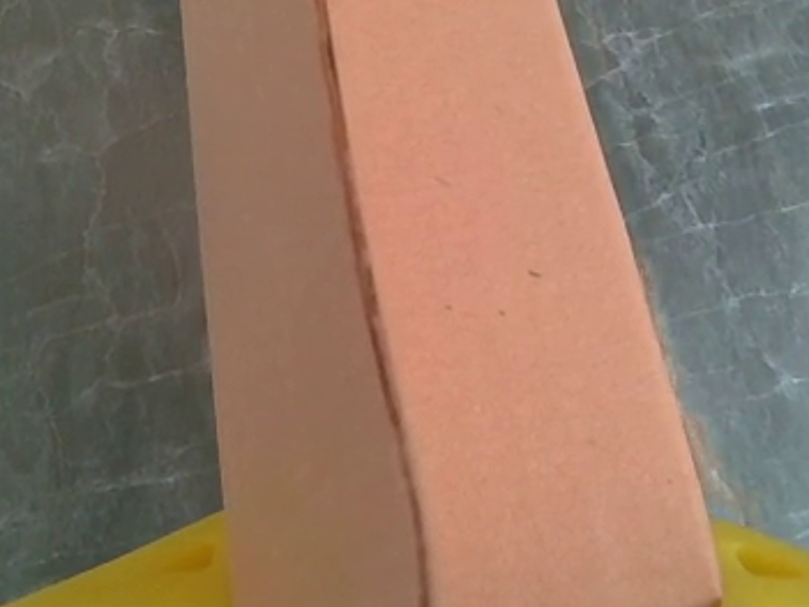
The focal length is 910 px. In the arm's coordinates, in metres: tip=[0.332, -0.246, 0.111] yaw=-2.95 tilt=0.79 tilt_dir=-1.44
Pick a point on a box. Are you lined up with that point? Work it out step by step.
Box: at (471, 536)
Where the gripper would land if lowered vertically: (475, 569)
Offset right in the image ≈ -0.002 m
Offset up in the image ≈ 0.004 m
Image right, in the arm's axes = (cos(yaw), sin(yaw)) = (cos(-2.95), sin(-2.95)) = (-0.982, -0.190)
Image up, in the arm's axes = (-sin(yaw), cos(yaw)) = (0.190, -0.982)
Move = offset right × image right + offset up × image up = -0.002 × (-0.982, -0.190) + 0.004 × (0.190, -0.982) = (0.003, -0.004) m
New position = tip + move = (0.332, -0.246) + (0.003, -0.004) = (0.335, -0.250) m
Length of the move = √(0.003² + (-0.004)²) = 0.005 m
Lined up (within 0.02 m)? 0.005 < 0.02, so yes
